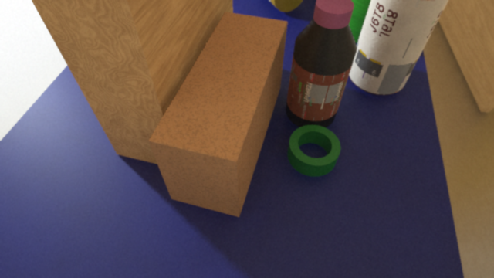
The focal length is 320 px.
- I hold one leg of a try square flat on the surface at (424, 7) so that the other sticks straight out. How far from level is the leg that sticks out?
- 0 deg.
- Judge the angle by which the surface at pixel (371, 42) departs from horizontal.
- 90 deg.
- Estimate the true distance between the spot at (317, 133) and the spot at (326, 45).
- 0.088 m.
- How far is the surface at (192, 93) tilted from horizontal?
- 0 deg.
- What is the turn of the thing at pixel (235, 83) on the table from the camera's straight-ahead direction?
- 16 deg.
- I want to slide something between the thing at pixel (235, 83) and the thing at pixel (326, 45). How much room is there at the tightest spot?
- 0.013 m.
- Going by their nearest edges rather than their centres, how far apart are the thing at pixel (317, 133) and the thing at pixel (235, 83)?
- 0.027 m.
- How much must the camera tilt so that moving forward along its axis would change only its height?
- 38 deg.
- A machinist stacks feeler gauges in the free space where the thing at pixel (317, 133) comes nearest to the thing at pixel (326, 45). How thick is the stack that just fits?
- 0.009 m.
